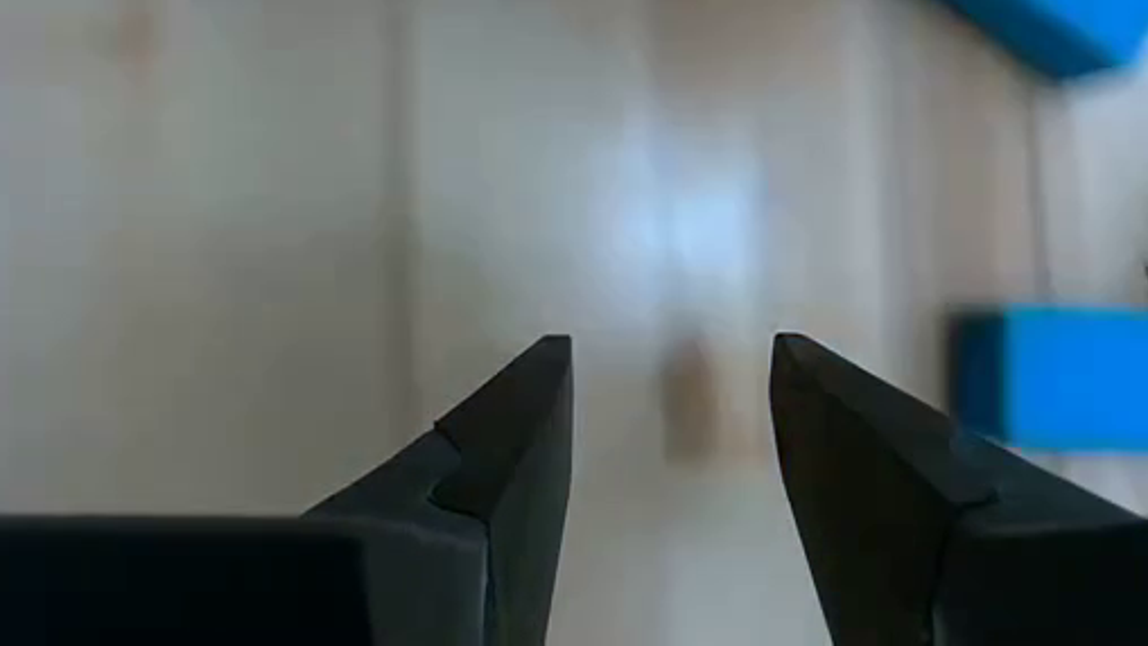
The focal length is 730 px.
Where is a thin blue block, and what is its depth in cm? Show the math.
Location: (1076, 378)
Endpoints: (1127, 450), (1136, 313)
Size in pixels = √((1136 - 1127)² + (450 - 313)²) = 137 px
Physical size ≈ 2.4 cm
Distance = focal length × physical size / size in pixels = 730 × 2.4 / 137 = 12.8 cm
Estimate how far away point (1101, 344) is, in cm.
12.7
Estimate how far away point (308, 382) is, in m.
0.126
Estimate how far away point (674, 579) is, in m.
0.130
